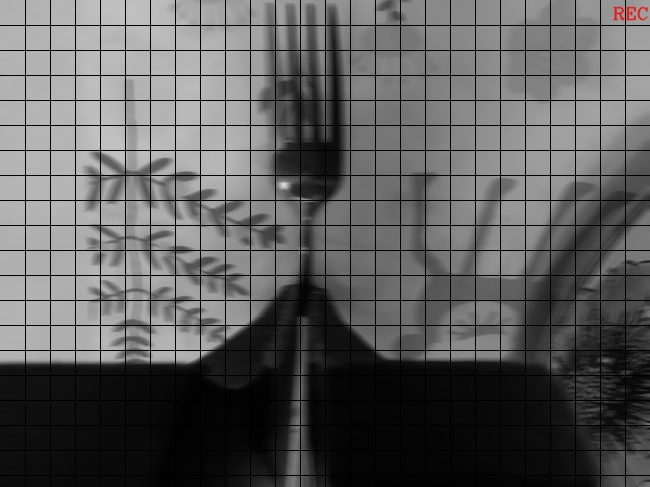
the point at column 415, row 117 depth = 12 cm
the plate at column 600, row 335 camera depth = 13 cm
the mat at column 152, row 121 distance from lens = 13 cm
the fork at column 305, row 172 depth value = 13 cm
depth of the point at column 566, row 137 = 12 cm
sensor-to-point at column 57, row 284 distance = 16 cm
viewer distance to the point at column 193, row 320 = 16 cm
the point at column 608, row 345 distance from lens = 14 cm
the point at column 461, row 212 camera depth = 13 cm
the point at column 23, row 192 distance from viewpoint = 14 cm
